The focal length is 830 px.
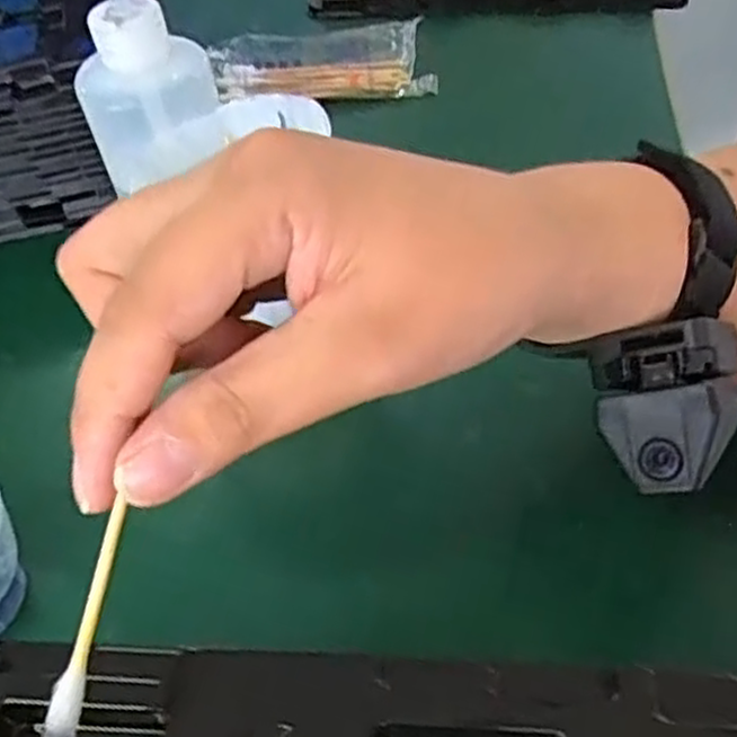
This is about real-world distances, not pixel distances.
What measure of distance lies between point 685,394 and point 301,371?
0.109 m

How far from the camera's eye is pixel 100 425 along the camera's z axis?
0.573 ft

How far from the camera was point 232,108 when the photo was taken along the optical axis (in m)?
0.373

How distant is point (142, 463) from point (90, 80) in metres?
0.253

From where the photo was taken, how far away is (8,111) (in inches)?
16.55

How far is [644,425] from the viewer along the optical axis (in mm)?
224

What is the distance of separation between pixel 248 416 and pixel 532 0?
0.524m

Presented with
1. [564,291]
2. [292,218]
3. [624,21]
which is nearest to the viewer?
[292,218]

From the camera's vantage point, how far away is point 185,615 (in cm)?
30.6

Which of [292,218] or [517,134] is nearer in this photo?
[292,218]

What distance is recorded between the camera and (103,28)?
0.353m

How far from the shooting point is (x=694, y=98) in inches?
45.28

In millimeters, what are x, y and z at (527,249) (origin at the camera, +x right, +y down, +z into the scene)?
(38, -28, 196)

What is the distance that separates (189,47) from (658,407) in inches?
11.09

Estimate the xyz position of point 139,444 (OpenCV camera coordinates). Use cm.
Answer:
(-4.8, 1.6, 17.6)

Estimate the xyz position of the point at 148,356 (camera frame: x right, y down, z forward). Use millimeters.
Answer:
(-45, -2, 172)

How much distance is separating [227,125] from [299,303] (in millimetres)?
220

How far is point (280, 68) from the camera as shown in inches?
20.98

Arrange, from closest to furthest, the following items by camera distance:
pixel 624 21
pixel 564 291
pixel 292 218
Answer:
pixel 292 218 → pixel 564 291 → pixel 624 21

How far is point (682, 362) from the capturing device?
0.230 metres

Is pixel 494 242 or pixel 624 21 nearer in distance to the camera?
pixel 494 242

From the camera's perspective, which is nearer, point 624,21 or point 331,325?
point 331,325

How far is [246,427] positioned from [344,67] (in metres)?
0.426
